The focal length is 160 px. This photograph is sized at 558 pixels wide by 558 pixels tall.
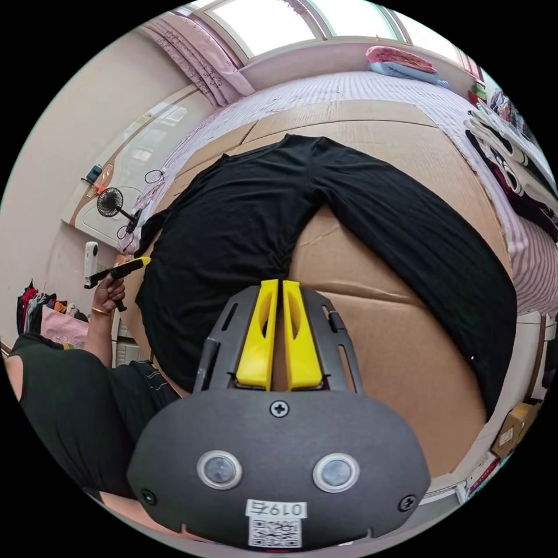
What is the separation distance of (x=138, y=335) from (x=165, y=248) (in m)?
0.27

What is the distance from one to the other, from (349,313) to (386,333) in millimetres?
45

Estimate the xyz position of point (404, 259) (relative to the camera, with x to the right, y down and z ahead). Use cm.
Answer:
(13.7, -2.6, 15.1)

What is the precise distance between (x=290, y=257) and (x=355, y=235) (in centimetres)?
8.8

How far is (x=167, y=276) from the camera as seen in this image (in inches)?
12.77

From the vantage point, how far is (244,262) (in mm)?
234

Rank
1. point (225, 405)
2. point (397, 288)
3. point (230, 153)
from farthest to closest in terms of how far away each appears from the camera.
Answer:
point (230, 153) → point (397, 288) → point (225, 405)

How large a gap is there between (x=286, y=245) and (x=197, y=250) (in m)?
0.19

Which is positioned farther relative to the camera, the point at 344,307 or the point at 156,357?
the point at 156,357

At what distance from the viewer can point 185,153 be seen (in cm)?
83.8

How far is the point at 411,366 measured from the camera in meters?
0.12

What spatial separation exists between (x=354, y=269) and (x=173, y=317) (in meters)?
0.32

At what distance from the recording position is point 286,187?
25.4cm

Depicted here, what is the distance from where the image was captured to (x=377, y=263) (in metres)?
0.17

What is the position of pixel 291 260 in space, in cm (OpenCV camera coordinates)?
(1.4, -2.9, 21.2)

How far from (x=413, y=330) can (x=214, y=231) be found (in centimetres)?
34.5

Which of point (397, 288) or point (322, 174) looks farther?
point (322, 174)

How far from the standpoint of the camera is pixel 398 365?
0.13 meters

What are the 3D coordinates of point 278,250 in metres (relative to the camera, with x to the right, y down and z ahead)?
(-0.003, -0.043, 0.215)

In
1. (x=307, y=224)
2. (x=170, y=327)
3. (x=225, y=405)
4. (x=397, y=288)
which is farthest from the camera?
(x=170, y=327)

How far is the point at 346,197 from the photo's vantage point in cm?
20.2

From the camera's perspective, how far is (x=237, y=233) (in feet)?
0.86
